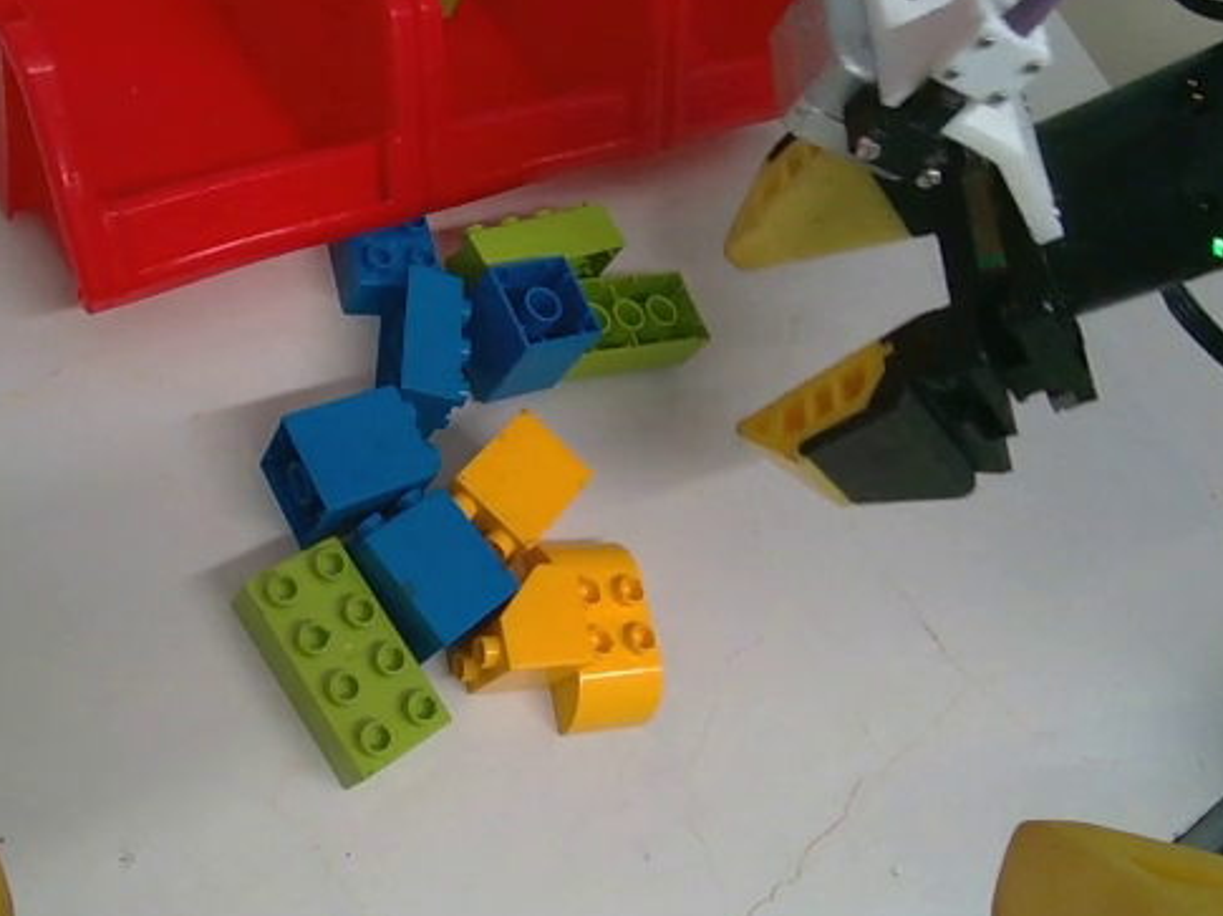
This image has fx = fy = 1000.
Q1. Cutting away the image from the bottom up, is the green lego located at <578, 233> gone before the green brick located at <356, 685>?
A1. No

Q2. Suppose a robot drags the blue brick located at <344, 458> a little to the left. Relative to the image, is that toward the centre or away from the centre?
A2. Away from the centre

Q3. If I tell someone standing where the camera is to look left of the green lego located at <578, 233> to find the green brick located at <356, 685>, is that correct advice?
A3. Yes

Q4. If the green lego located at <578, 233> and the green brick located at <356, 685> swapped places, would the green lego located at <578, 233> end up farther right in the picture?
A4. No

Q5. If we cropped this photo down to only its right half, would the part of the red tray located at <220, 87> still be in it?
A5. No

